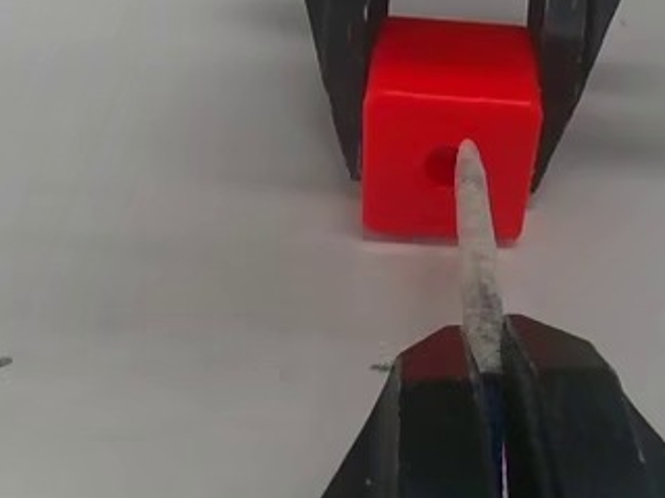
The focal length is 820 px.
| depth difference (point <253, 211> farther than point <347, 380>) | 2.8 centimetres. |
| camera-to-point <551, 103> distance | 14.2 centimetres. |
| point <386, 136> depth value | 13.3 centimetres. |
| point <584, 265> depth (from camera) | 14.2 centimetres. |
